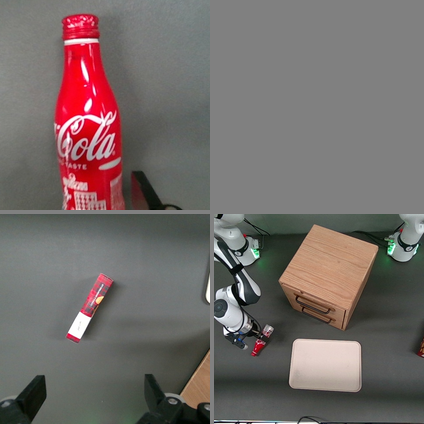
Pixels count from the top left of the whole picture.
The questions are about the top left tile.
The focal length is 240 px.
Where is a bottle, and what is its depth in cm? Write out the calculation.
Position in the image: (86, 136)
Edge pixels: (55, 130), (120, 127)
Span in pixels = √((120 − 55)² + (130 − 127)²) = 65 px
Physical span ≈ 4.5 cm
Depth = focal length × physical span ÷ span in pixels = 240 × 4.5 ÷ 65 = 16.6 cm
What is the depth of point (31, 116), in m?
0.22
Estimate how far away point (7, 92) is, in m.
0.22
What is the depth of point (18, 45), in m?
0.21
